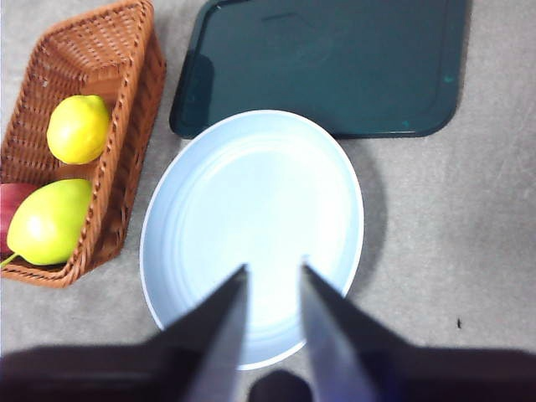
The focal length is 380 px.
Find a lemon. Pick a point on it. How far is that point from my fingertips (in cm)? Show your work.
Where the fingertips would meet: at (277, 290), depth ≈ 12.3 cm
Lemon: at (78, 128), depth ≈ 37.2 cm
Ahead = object depth - fingertip depth = 37.2 - 12.3 = 24.9 cm
Right of the fingertips ≈ -19.3 cm
Down from the fingertips ≈ -10.0 cm
Total distance = √(ahead² + right² + down²) = √(24.9² + (-19.3)² + (-10.0)²) = 33.1 cm
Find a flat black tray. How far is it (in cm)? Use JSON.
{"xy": [336, 58], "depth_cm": 31.9}
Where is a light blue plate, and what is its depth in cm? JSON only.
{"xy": [251, 218], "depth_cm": 31.7}
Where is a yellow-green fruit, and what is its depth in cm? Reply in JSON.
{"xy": [48, 221], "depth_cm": 32.4}
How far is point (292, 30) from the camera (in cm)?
35.0
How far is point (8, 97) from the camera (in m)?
0.579
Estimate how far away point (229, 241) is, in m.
0.320
